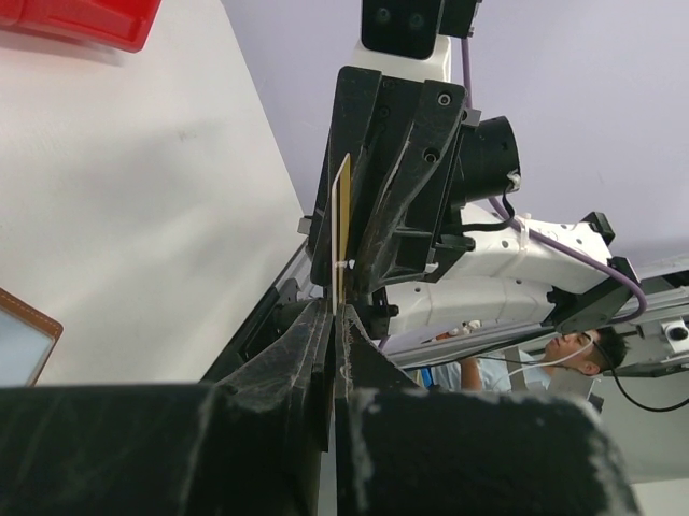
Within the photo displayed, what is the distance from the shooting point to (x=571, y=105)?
66.8 cm

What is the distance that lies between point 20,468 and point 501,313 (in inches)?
19.25

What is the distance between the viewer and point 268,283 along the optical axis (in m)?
0.550

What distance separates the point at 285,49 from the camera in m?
0.689

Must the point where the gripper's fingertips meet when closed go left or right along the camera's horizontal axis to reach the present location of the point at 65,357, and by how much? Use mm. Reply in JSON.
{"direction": "left", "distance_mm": 170}

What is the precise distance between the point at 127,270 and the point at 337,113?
216 millimetres

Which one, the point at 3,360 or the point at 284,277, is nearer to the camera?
the point at 3,360

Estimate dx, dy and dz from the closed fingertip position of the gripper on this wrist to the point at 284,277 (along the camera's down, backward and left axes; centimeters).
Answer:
(0.6, -45.3, 8.7)

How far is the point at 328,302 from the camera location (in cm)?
13.8

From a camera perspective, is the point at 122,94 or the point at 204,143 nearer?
the point at 122,94

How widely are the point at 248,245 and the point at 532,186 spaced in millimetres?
509

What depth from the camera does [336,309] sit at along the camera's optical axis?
13.2cm

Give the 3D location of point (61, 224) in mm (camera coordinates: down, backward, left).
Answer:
(-25, -277, 191)

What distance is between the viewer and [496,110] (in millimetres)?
686

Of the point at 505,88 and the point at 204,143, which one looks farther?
the point at 505,88

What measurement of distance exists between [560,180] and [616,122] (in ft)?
0.388

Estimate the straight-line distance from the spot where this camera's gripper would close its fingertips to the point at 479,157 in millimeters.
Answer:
185

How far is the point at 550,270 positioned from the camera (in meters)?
0.407

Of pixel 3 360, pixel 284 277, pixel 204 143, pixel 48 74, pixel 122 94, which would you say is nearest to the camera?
pixel 3 360

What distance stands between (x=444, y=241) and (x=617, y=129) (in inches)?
20.65

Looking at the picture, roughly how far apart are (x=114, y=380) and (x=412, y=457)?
1.023 feet

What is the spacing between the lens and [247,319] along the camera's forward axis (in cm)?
48.5

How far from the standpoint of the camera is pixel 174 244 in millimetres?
386

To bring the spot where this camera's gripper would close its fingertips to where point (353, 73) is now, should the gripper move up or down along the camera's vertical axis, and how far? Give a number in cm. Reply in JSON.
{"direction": "up", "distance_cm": 11.2}

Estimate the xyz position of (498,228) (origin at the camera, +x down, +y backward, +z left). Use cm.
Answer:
(-3.0, -37.1, -13.2)

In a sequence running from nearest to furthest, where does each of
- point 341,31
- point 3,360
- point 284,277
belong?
point 3,360
point 284,277
point 341,31

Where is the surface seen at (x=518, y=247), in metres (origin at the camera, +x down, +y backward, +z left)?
(-0.013, -0.385, -0.155)
